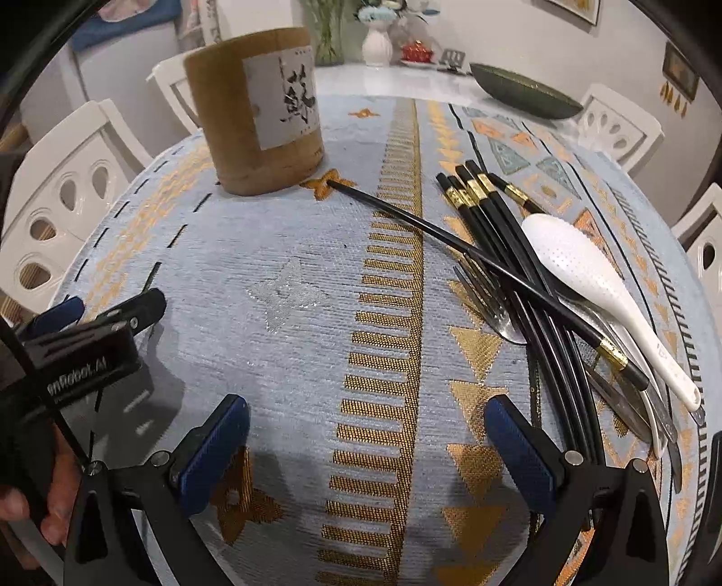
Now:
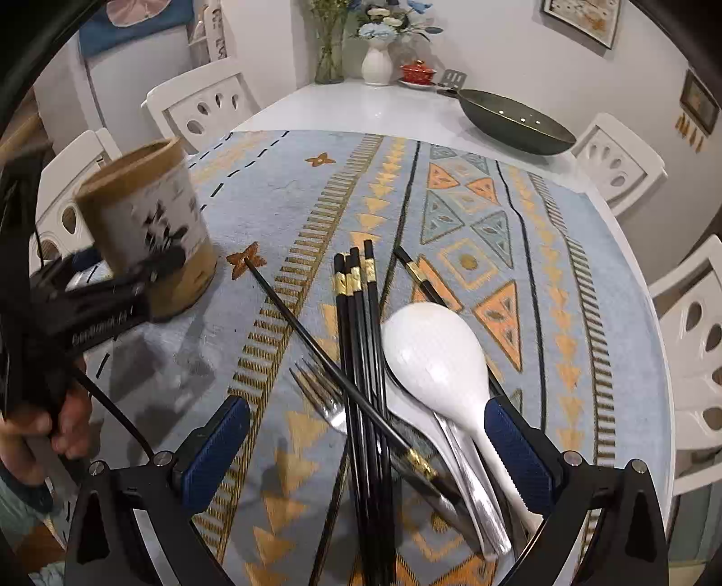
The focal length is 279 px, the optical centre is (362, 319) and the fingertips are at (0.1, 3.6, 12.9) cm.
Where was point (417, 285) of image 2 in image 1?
[520, 204]
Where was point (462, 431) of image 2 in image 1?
[620, 325]
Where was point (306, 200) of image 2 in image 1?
[372, 138]
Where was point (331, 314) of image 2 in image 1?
[459, 225]
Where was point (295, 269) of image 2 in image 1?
[396, 187]
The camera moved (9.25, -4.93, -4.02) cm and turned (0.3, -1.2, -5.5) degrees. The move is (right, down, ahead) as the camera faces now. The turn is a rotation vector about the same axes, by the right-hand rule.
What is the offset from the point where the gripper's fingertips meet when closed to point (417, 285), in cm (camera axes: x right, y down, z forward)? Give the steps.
Match in image 1: (520, 204)
Lens distortion: too large to triangulate
Depth by eye ~ 21.8 cm
Right of the camera = (x - centre x) * depth / focal length = (417 - 362) * 21.8 / 279 = 4.3 cm
Down from the camera = (y - centre y) * depth / focal length = (285 - 319) * 21.8 / 279 = -2.7 cm
From the fingertips = (right, down, depth) - fingertips = (4.3, -2.7, 21.8) - (0.1, 3.6, 12.9) = (4.2, -6.3, 8.9) cm
Between the fingers? no
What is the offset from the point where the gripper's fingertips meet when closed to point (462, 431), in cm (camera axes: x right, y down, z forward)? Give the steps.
Match in image 1: (620, 325)
Lens distortion: too large to triangulate
Depth by eye ~ 15.0 cm
Right of the camera ~ 6.0 cm
Down from the camera ~ 6.7 cm
From the fingertips = (right, down, depth) - fingertips = (6.0, 6.7, 15.0) - (0.1, 3.6, 12.9) = (5.9, 3.1, 2.1) cm
Between the fingers? no
